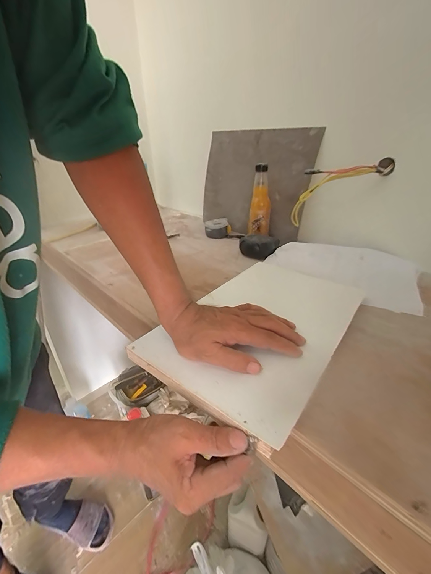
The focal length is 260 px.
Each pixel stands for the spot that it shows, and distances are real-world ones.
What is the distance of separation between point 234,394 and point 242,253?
42.2 centimetres

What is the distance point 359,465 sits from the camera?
0.758ft

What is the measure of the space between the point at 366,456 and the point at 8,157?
400mm

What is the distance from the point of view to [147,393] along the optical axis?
953 millimetres

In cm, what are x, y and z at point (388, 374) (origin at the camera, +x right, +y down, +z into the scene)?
(21.2, 10.7, 32.2)

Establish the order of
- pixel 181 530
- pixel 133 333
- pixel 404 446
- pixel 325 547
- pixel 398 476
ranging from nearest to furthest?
pixel 398 476 < pixel 404 446 < pixel 133 333 < pixel 325 547 < pixel 181 530

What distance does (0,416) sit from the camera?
0.740 feet

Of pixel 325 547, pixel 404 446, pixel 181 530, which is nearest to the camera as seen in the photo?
pixel 404 446

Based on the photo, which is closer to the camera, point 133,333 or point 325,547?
point 133,333

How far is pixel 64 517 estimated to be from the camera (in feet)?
2.571

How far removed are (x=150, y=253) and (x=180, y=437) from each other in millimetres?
193

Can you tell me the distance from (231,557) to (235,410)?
69.1 cm

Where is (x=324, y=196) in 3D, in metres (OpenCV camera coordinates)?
(0.306, -0.253, 0.737)

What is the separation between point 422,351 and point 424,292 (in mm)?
181

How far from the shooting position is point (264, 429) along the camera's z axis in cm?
24.0

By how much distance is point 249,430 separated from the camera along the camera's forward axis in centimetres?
24.0

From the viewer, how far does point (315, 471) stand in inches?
10.32

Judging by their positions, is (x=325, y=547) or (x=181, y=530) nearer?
(x=325, y=547)

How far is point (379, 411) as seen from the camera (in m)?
0.278

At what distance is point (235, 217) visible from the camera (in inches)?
31.14

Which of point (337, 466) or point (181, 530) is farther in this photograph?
point (181, 530)

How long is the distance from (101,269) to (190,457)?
1.501 ft

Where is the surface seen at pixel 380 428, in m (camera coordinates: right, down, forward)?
(0.165, 0.141, 0.262)
